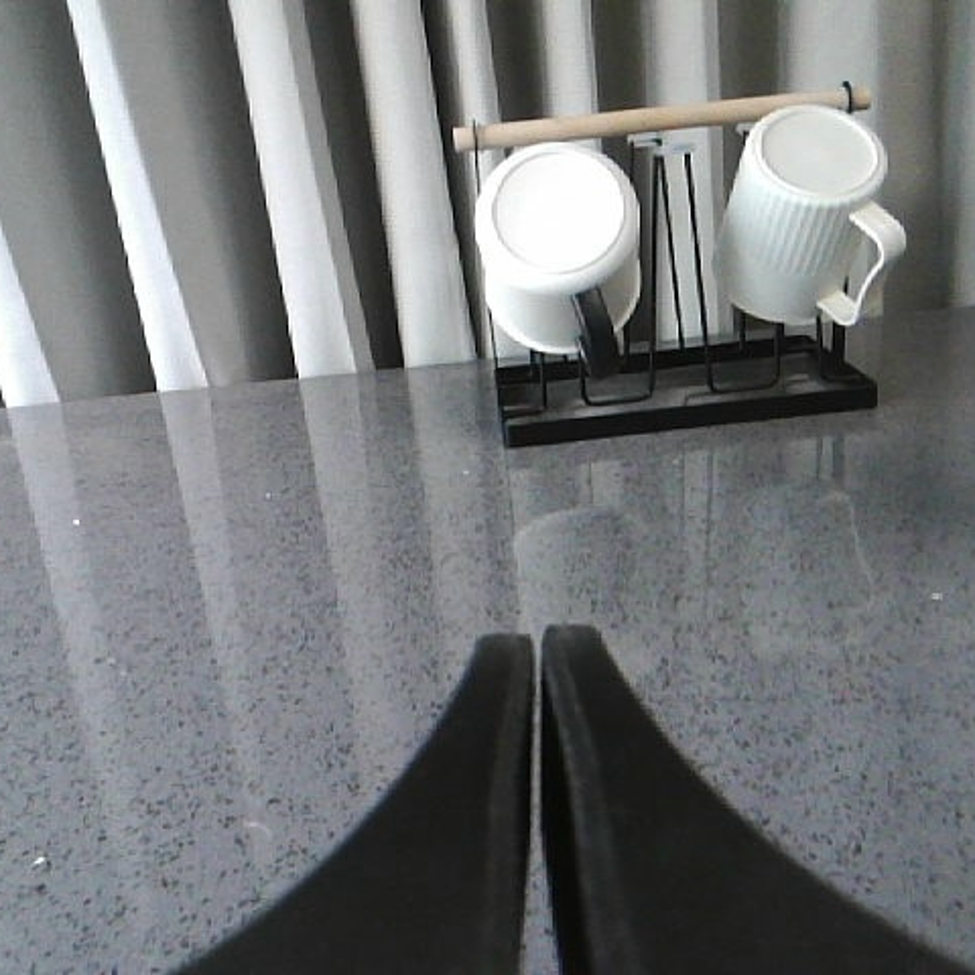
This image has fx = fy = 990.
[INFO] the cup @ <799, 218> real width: 3.8 inches
